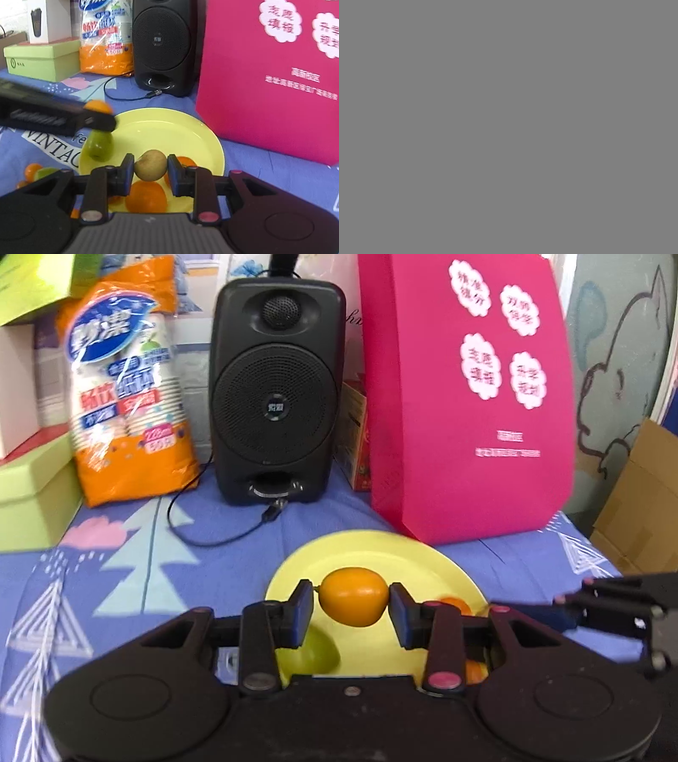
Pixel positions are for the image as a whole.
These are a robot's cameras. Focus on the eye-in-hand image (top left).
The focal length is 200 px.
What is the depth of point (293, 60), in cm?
21.6
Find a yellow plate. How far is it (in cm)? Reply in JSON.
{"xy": [174, 132], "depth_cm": 30.1}
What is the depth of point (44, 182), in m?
0.075
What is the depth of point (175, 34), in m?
0.323
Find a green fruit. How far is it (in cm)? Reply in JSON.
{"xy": [98, 146], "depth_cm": 24.1}
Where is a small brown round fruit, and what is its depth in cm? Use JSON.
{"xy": [150, 165], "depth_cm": 12.2}
